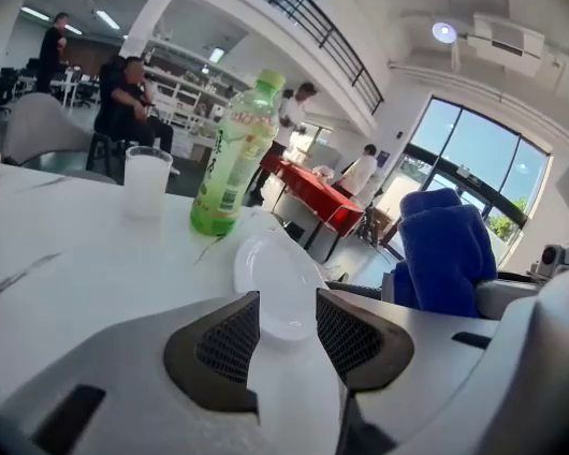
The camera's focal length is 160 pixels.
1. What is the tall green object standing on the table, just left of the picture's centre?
It is a plastic drink bottle with a green cap.
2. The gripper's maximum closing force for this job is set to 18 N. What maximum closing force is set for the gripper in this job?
The maximum closing force is set to 18 N.
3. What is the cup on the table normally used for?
It is normally used for holding a drink.
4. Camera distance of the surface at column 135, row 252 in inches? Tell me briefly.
5.7 in from the camera.
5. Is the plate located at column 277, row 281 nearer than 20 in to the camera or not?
yes
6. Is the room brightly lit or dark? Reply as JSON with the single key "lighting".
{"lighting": "brightly lit"}
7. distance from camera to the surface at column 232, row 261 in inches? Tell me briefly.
About 8.1 in from the camera.
